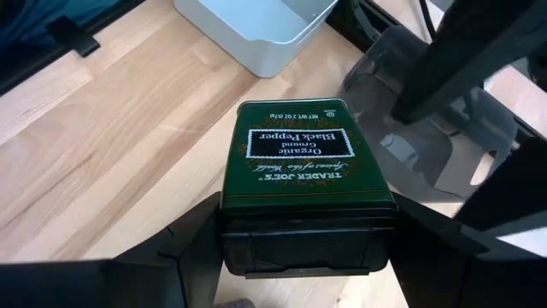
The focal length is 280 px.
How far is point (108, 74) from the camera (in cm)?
32.2
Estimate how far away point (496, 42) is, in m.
0.08
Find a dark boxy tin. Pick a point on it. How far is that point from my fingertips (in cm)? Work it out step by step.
Where the fingertips would meet: at (301, 202), depth: about 10.9 cm
Dark boxy tin: at (308, 210), depth: about 8.6 cm
Forward = object depth - fingertip depth = 8.6 - 10.9 = -2.3 cm
Right of the fingertips: about 0.0 cm
Down from the fingertips: about -0.1 cm
Total distance = sqrt(forward^2 + right^2 + down^2) = sqrt((-2.3)^2 + 0.0^2 + (-0.1)^2) = 2.3 cm
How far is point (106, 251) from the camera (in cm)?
27.2
